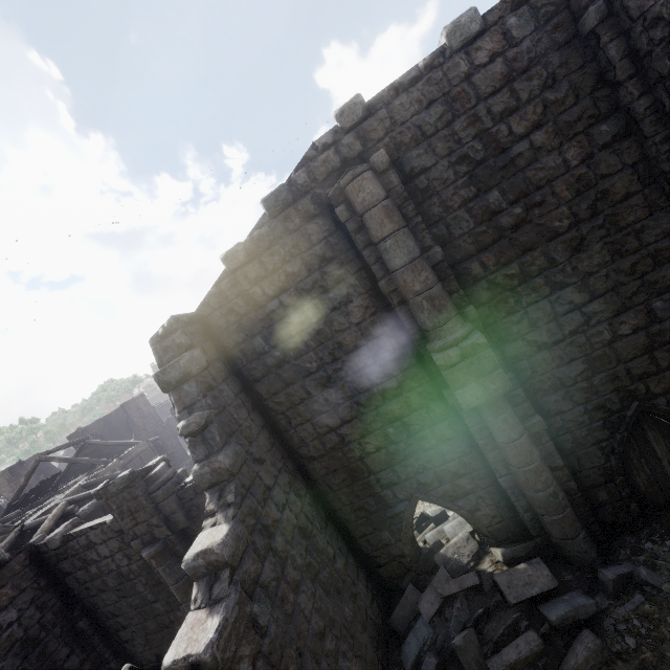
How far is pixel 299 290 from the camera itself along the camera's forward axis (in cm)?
732

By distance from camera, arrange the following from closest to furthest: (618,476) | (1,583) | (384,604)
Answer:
(618,476) → (384,604) → (1,583)

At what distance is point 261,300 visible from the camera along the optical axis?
7.50m

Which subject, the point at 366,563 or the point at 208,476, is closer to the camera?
the point at 208,476

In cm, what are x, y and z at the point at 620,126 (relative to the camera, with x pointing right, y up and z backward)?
(497, 364, -583)

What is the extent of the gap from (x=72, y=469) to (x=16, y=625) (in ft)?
83.4

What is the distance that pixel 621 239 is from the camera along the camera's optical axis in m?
6.18

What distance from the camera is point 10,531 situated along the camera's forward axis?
1662cm

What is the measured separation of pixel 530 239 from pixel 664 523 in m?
6.48

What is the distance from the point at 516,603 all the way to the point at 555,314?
5754mm

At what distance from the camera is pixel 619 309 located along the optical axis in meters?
6.42

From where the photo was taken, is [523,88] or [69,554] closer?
[523,88]

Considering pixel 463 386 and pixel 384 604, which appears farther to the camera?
pixel 384 604

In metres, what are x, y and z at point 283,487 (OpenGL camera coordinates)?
(-1.13, -3.31, -7.29)

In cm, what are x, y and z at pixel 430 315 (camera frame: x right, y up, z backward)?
(184, 37, -642)

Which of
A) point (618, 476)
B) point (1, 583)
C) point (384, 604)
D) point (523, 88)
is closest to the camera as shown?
point (523, 88)

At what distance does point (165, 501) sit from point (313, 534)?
429cm

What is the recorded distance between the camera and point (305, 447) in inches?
320

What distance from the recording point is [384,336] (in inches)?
286

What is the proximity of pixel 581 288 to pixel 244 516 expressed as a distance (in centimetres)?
756

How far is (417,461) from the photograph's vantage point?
7.79 metres

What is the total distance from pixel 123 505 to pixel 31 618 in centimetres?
474

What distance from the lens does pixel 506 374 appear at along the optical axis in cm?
677
